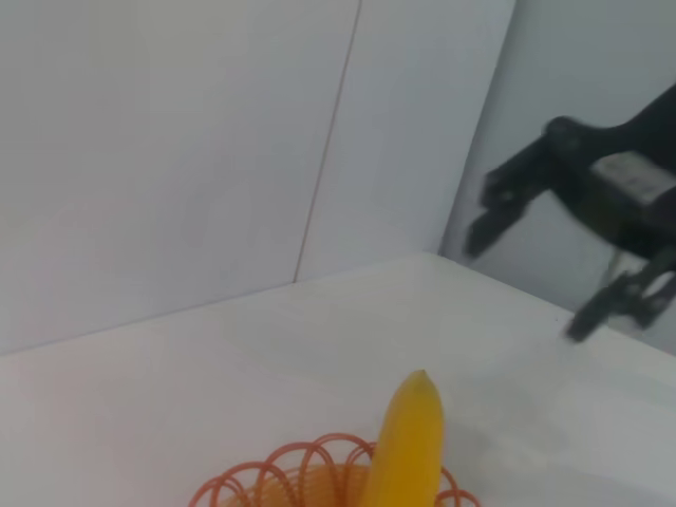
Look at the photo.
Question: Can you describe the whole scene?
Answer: A long yellow object, which looks like a banana or similar produce, rests in a woven orange-brown basket with a looped rim at the bottom of the view. The basket is on a white surface with pale walls behind it. A blurry dark gripper reaches in from the right.

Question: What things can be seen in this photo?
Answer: A basket, a long yellow object, a dark gripper, a white surface and pale walls.

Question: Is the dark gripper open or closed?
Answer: It looks open.

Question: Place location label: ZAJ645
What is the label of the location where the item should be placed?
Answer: ZAJ645

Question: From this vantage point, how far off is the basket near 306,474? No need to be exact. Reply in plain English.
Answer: Close to 0.38 meters.

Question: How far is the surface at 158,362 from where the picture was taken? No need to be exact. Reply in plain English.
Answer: Around 0.51 meters.

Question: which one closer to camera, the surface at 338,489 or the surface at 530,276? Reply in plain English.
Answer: The surface at 338,489 is closest.

